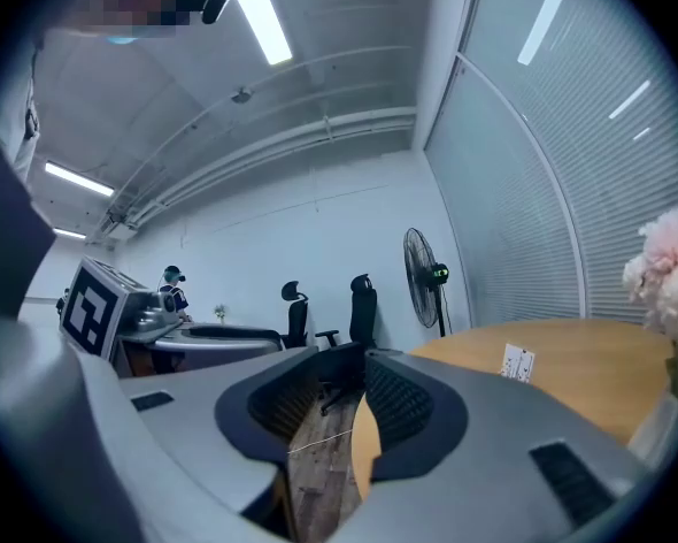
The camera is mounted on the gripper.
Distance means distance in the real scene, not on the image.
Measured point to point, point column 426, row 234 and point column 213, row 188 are 337 cm apart.
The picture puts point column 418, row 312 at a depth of 144 cm.
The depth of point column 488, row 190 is 88 cm.
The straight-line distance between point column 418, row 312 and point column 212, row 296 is 266 cm.
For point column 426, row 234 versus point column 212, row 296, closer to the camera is point column 426, row 234.
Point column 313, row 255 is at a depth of 200 cm.
